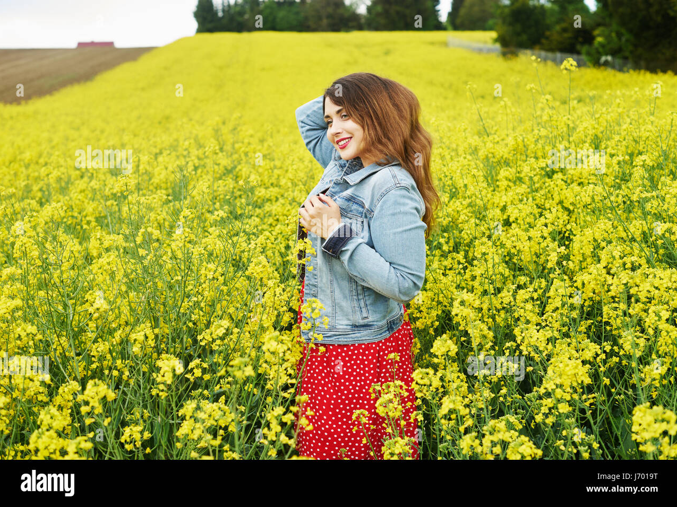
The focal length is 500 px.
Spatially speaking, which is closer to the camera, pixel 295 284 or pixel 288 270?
pixel 295 284

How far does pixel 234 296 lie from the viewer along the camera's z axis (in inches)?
107

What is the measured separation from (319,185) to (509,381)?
47.7 inches

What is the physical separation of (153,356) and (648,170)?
3982mm

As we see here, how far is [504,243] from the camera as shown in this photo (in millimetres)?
3127

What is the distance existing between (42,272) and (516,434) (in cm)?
271

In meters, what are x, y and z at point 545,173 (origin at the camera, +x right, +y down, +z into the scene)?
(1.84, -0.71, 4.45)

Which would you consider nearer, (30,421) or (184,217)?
(30,421)

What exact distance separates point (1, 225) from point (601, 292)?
4762 mm

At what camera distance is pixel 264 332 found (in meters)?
2.41

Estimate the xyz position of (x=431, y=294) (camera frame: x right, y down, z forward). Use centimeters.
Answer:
(52, 23, 280)

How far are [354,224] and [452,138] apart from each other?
13.7 ft

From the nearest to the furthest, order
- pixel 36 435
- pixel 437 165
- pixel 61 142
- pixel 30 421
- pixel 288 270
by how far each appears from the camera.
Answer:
1. pixel 36 435
2. pixel 30 421
3. pixel 288 270
4. pixel 437 165
5. pixel 61 142

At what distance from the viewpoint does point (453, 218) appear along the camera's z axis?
12.3 feet

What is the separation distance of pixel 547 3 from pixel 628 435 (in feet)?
96.1

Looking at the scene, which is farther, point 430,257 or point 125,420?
point 430,257

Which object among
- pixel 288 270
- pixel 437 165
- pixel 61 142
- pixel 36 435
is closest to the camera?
pixel 36 435

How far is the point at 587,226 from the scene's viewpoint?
3.39 metres

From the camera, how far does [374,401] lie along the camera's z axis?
2.10m

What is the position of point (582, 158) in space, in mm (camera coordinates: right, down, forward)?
(2042, -797, 4192)

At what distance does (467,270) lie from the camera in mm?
3024

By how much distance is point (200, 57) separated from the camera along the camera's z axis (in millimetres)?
25872

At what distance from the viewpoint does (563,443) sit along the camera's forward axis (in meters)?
1.85
